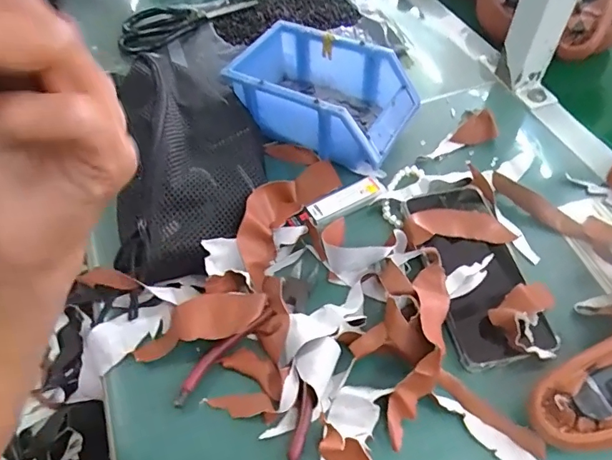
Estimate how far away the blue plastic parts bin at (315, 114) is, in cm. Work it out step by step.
Opposite edges: (237, 56), (405, 124)
Real span ≈ 19.2 cm
Span in pixels = √((405 − 237)² + (124 − 56)²) = 181 px
Focal length ≈ 470 px
Depth = focal length × real span / span in pixels = 470 × 19.2 / 181 = 49.9 cm
